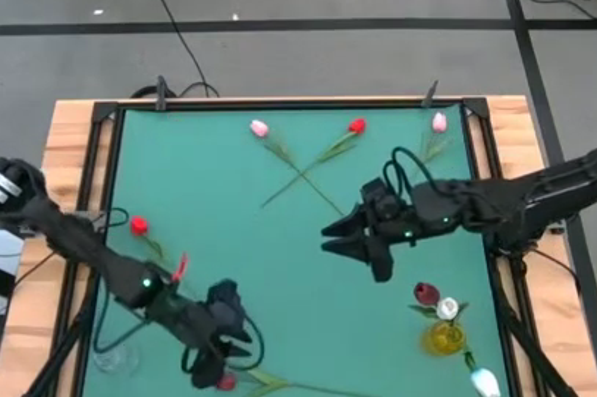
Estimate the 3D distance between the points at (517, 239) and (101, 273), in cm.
74.2
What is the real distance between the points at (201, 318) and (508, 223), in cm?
61.1
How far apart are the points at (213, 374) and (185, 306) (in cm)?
13.6
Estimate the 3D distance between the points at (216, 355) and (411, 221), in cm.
38.7
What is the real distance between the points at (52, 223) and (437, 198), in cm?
54.0
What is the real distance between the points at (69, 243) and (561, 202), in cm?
81.1
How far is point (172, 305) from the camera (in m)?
0.685
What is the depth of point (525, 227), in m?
0.887
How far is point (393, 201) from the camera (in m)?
0.673
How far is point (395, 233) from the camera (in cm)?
71.6
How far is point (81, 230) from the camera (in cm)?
68.0
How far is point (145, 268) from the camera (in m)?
0.720
